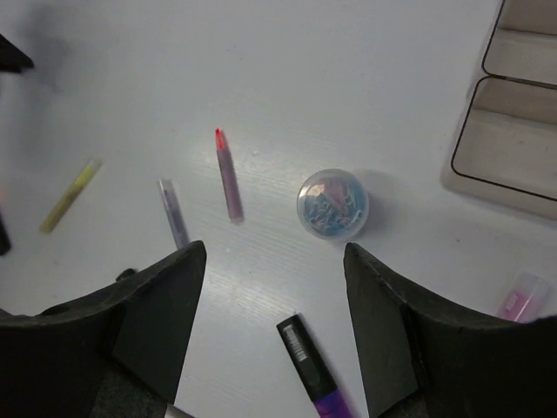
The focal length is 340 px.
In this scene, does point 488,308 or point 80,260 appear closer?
point 488,308

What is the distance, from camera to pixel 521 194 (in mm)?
282

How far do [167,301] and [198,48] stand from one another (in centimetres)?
36.5

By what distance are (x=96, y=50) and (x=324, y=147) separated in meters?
0.336

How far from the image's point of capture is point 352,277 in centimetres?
12.7

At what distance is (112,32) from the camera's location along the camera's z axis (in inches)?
17.14

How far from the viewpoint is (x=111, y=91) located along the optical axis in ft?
1.393

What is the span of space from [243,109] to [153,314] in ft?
1.003

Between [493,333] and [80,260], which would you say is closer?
[493,333]

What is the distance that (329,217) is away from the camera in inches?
10.92

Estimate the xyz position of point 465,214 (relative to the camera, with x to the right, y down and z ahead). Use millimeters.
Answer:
(155, 6, 294)

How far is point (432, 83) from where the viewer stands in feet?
1.030

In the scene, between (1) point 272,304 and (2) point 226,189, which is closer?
(1) point 272,304

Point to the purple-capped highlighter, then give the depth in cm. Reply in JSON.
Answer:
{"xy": [313, 366], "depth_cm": 30.2}

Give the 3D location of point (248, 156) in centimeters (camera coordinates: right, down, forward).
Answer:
(-3.9, -5.3, 36.0)

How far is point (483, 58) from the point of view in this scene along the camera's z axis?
0.302 meters

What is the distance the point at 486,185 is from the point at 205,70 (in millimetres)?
312

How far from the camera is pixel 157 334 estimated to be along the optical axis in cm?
9.7
